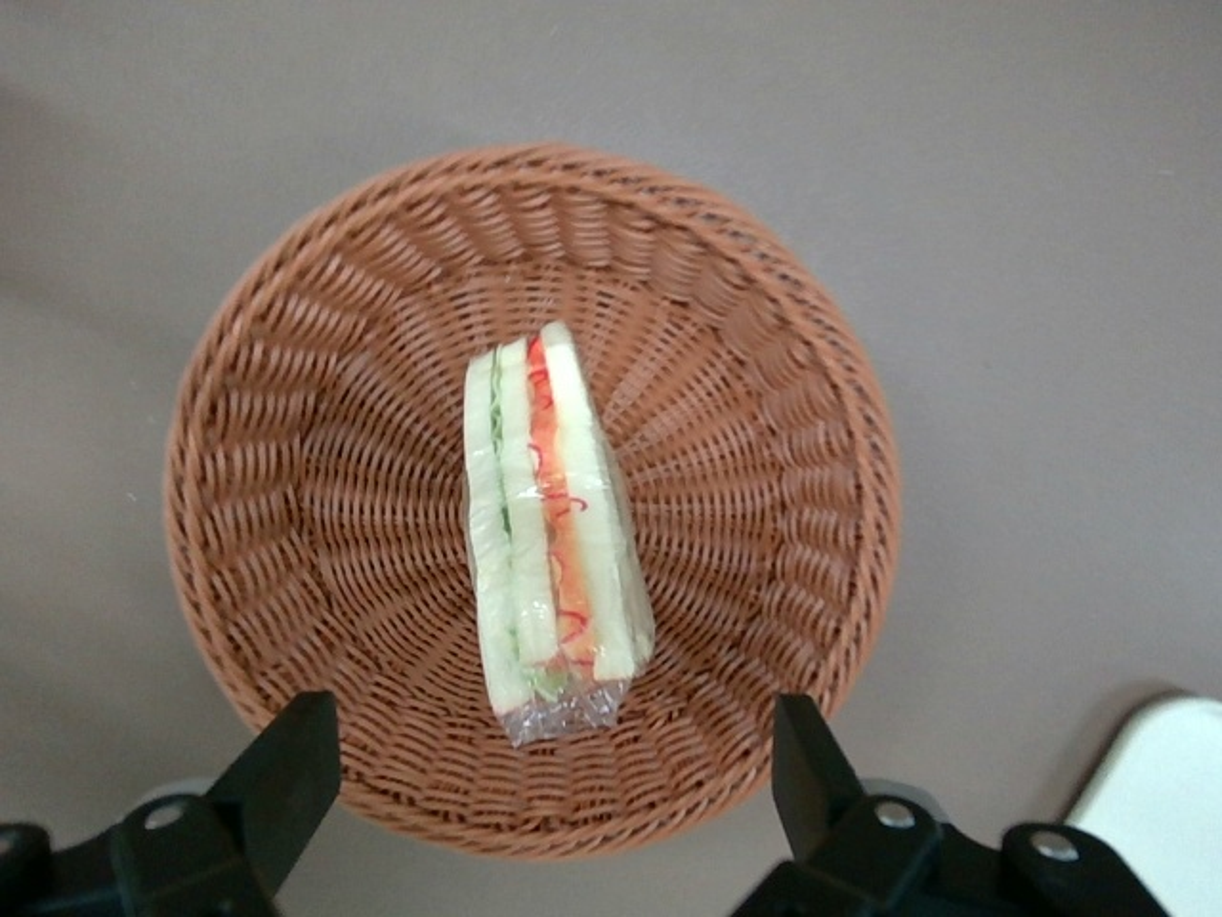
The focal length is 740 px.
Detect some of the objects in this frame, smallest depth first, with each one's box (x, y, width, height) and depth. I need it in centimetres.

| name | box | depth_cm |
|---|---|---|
| wrapped sandwich | [464, 323, 189, 422] | 23.2 |
| brown wicker basket | [166, 145, 733, 713] | 33.5 |
| white plastic object | [1067, 697, 155, 220] | 37.7 |

